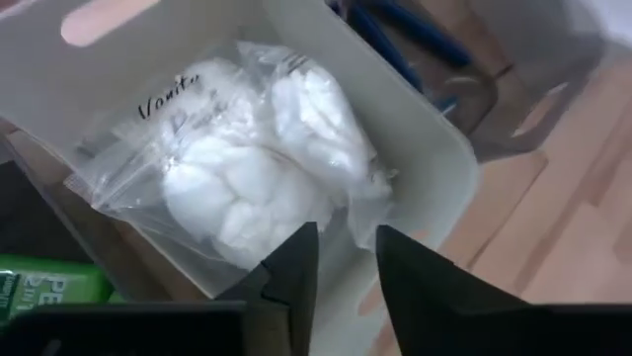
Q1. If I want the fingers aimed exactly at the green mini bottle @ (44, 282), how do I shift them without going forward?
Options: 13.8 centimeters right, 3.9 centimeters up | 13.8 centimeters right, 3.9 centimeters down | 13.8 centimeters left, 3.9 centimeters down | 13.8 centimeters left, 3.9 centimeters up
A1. 13.8 centimeters left, 3.9 centimeters down

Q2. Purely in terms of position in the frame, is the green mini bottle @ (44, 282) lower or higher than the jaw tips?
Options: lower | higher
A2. lower

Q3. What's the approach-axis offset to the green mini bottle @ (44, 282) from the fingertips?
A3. 2.6 centimeters.

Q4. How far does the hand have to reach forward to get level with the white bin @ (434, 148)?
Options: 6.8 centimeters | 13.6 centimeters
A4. 6.8 centimeters

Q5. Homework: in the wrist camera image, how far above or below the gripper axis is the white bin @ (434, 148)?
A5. 1.4 centimeters up.

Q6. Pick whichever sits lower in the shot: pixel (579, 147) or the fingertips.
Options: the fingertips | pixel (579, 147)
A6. the fingertips

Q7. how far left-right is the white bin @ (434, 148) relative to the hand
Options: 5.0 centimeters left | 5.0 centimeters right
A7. 5.0 centimeters right

